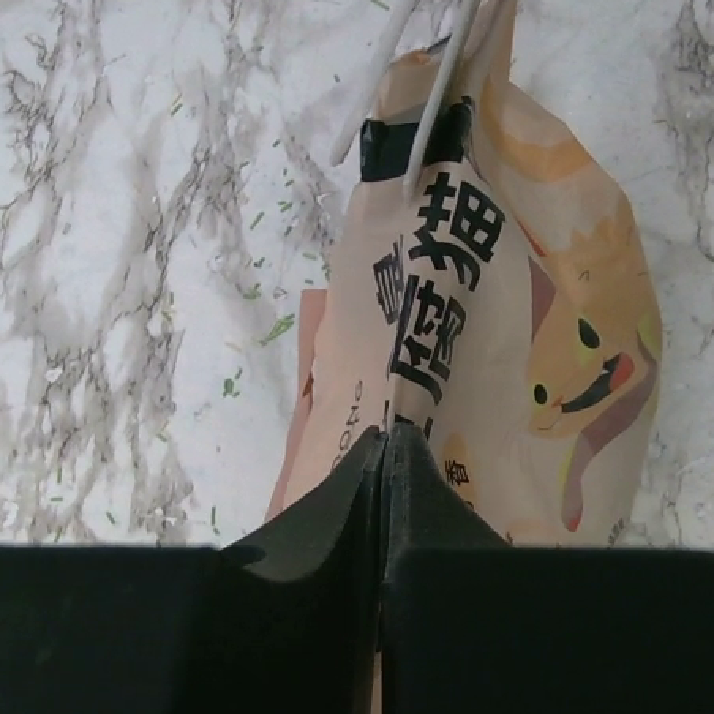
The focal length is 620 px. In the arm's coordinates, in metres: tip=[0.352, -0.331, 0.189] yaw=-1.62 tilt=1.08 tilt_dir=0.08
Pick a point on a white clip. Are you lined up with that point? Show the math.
White clip: pixel (408, 0)
Going straight down, the gripper lands at: (483, 461)
Gap right in the image ≈ -0.033 m
Gap up in the image ≈ 0.257 m
Image right, in the arm's axes = (cos(yaw), sin(yaw)) = (cos(-1.62), sin(-1.62)) = (-0.049, -0.999)
Image up, in the arm's axes = (-sin(yaw), cos(yaw)) = (0.999, -0.049)
Move = gap right × image right + gap up × image up = -0.033 × (-0.049, -0.999) + 0.257 × (0.999, -0.049) = (0.258, 0.020) m
New position = tip + move = (0.352, -0.331) + (0.258, 0.020) = (0.610, -0.311) m
Distance to move = √(0.258² + 0.020²) = 0.259 m
Lined up (within 0.02 m)? 0.259 ≥ 0.02, so no
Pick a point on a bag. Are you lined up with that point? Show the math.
Bag: pixel (485, 316)
Going straight down, the gripper lands at: (483, 461)
Gap right in the image ≈ 0.022 m
Gap up in the image ≈ 0.032 m
Image right, in the arm's axes = (cos(yaw), sin(yaw)) = (cos(-1.62), sin(-1.62)) = (-0.049, -0.999)
Image up, in the arm's axes = (-sin(yaw), cos(yaw)) = (0.999, -0.049)
Move = gap right × image right + gap up × image up = 0.022 × (-0.049, -0.999) + 0.032 × (0.999, -0.049) = (0.031, -0.024) m
New position = tip + move = (0.352, -0.331) + (0.031, -0.024) = (0.383, -0.355) m
Distance to move = √(0.031² + (-0.024)²) = 0.039 m
Lined up (within 0.02 m)? 0.039 ≥ 0.02, so no
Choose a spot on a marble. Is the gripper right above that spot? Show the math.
Marble: pixel (127, 198)
Going straight down, the gripper lands at: (483, 461)
Gap right in the image ≈ -0.211 m
Gap up in the image ≈ 0.161 m
Image right, in the arm's axes = (cos(yaw), sin(yaw)) = (cos(-1.62), sin(-1.62)) = (-0.049, -0.999)
Image up, in the arm's axes = (-sin(yaw), cos(yaw)) = (0.999, -0.049)
Move = gap right × image right + gap up × image up = -0.211 × (-0.049, -0.999) + 0.161 × (0.999, -0.049) = (0.171, 0.203) m
New position = tip + move = (0.352, -0.331) + (0.171, 0.203) = (0.523, -0.128) m
Distance to move = √(0.171² + 0.203²) = 0.265 m
Lined up (within 0.02 m)? 0.265 ≥ 0.02, so no
